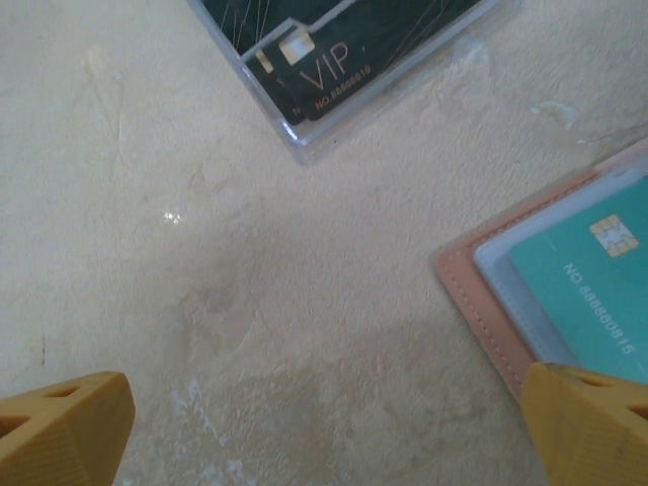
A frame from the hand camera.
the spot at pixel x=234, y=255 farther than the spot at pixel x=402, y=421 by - 3 centimeters
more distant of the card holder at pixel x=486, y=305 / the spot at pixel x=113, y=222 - the spot at pixel x=113, y=222
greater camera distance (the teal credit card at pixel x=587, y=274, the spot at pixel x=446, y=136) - the spot at pixel x=446, y=136
